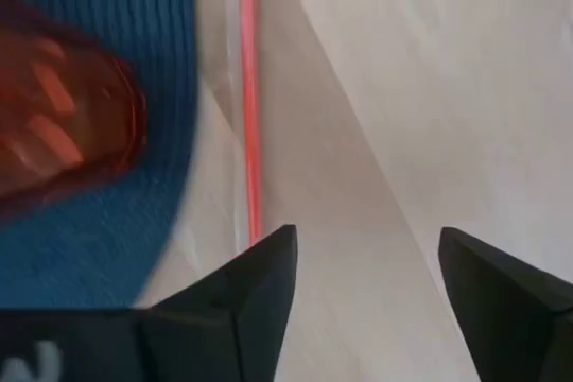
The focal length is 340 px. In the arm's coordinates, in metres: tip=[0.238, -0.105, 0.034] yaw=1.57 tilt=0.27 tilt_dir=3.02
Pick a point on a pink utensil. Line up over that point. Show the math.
Pink utensil: at (250, 126)
Going straight down, the gripper lands at: (359, 225)
Offset right in the picture ≈ -0.046 m
Offset up in the picture ≈ 0.041 m
Picture right, in the arm's axes = (cos(yaw), sin(yaw)) = (cos(1.57), sin(1.57)) = (0.001, 1.000)
Picture up, in the arm's axes = (-sin(yaw), cos(yaw)) = (-1.000, 0.001)
Move = offset right × picture right + offset up × picture up = -0.046 × (0.001, 1.000) + 0.041 × (-1.000, 0.001) = (-0.041, -0.046) m
New position = tip + move = (0.238, -0.105) + (-0.041, -0.046) = (0.197, -0.151) m
Distance to move = √((-0.041)² + (-0.046)²) = 0.062 m
Lined up before moving (within 0.02 m)? 0.062 ≥ 0.02, so no
